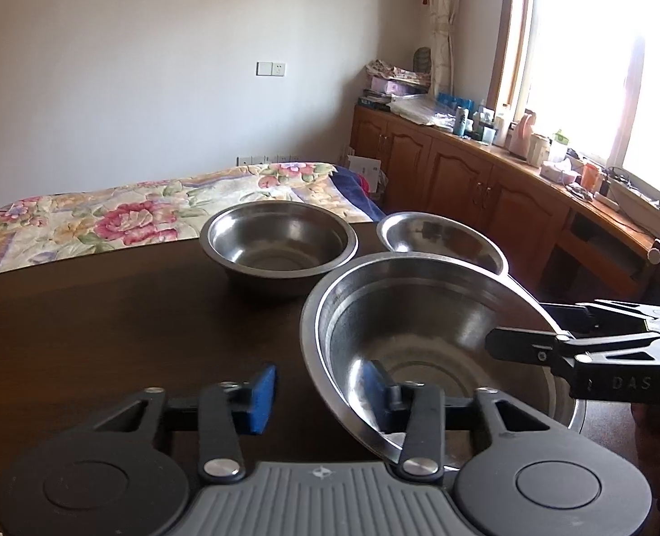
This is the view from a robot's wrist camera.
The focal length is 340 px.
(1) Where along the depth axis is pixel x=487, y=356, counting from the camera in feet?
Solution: Somewhere near 0.7 ft.
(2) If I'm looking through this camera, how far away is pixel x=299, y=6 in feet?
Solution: Around 4.9 ft.
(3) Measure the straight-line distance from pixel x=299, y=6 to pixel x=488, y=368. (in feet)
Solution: Looks like 6.7 ft.
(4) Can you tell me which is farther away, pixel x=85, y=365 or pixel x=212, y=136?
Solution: That's pixel x=212, y=136.
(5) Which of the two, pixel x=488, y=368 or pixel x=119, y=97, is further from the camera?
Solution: Pixel x=119, y=97 is deeper.
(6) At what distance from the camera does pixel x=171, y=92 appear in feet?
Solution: That's 4.9 ft.
